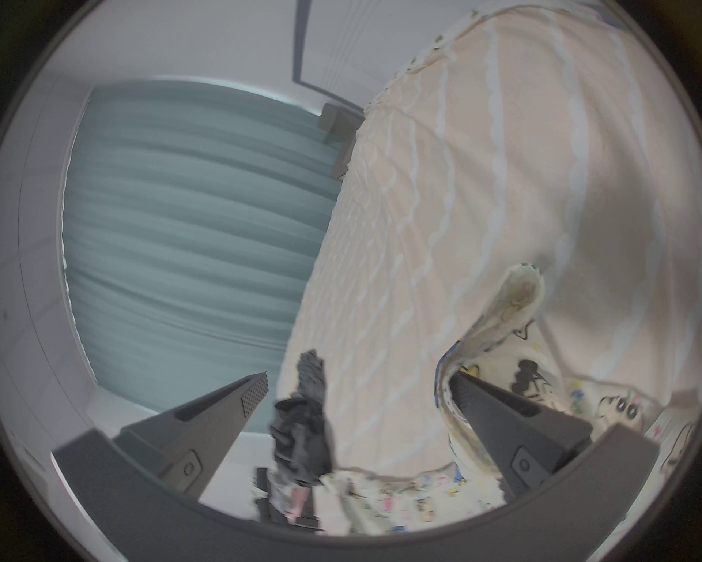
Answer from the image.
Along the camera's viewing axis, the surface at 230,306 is 126.7 centimetres out.
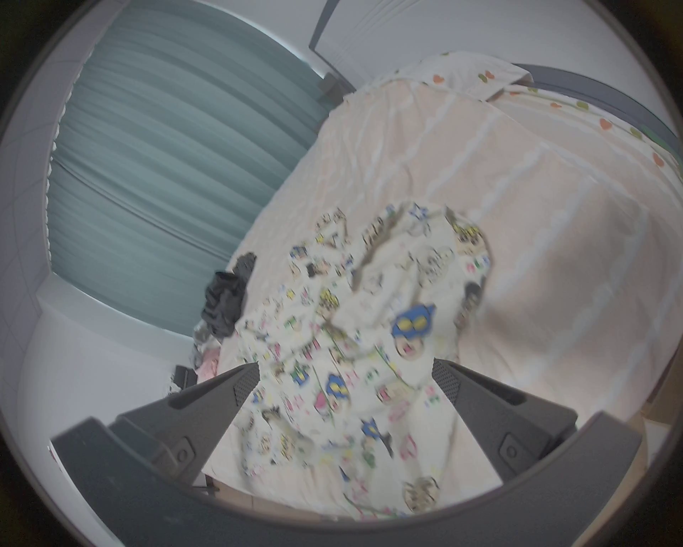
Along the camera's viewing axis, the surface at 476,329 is 14.2 centimetres out.
